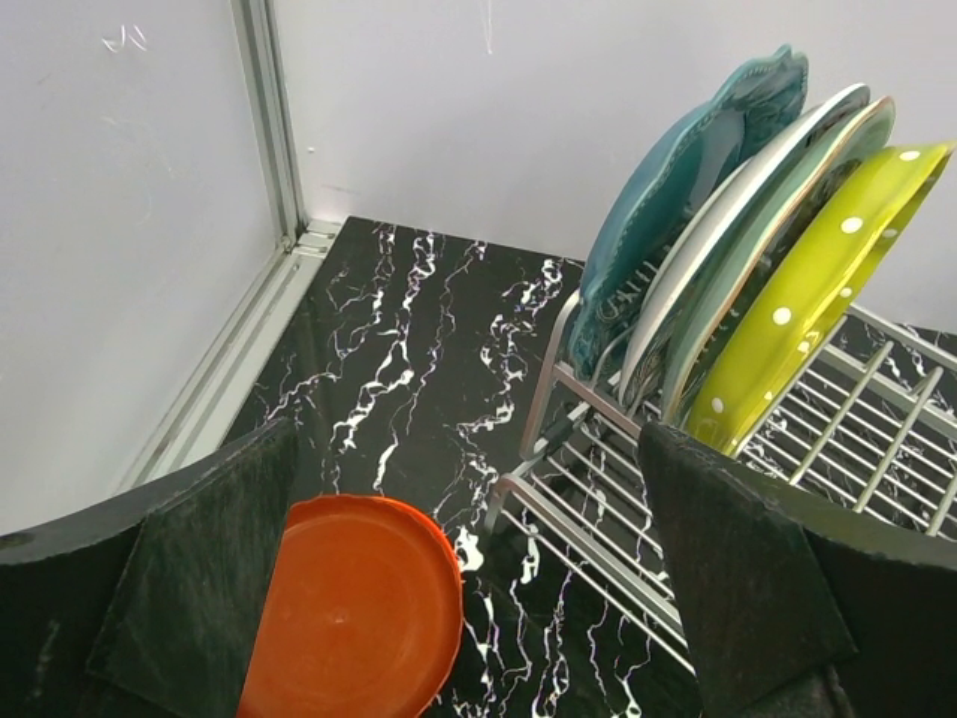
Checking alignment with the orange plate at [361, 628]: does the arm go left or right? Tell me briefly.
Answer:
To bring the tool in line with the orange plate at [361, 628], nudge it left.
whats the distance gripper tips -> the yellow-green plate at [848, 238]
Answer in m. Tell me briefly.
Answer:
Measured from the fingertips, the yellow-green plate at [848, 238] is 0.175 m away.
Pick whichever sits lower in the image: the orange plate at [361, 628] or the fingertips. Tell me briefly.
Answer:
In the image, the orange plate at [361, 628] appears lower than the fingertips.
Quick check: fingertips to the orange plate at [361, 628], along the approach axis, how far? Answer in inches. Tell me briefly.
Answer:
To be level with the orange plate at [361, 628], the gripper must still advance 1.7 in.
